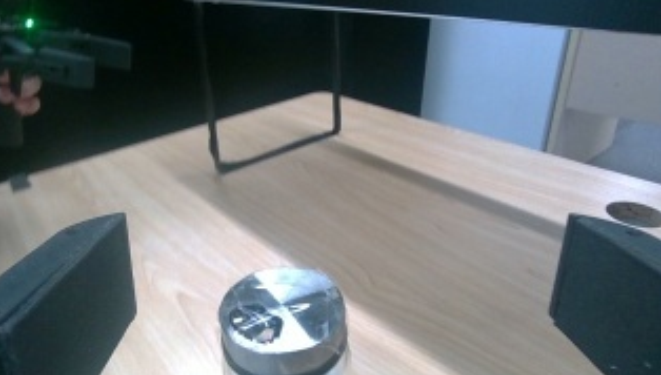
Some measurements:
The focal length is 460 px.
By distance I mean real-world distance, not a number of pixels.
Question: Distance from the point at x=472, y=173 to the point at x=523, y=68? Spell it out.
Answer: One hundred forty centimetres

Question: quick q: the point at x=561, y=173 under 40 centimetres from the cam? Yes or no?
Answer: No

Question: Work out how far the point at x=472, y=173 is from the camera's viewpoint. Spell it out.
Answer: Sixty-eight centimetres

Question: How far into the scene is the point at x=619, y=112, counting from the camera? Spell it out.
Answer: One hundred sixty-seven centimetres

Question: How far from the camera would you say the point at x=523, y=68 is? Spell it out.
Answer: One hundred eighty-eight centimetres

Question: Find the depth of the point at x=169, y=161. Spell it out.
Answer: Seventy-three centimetres

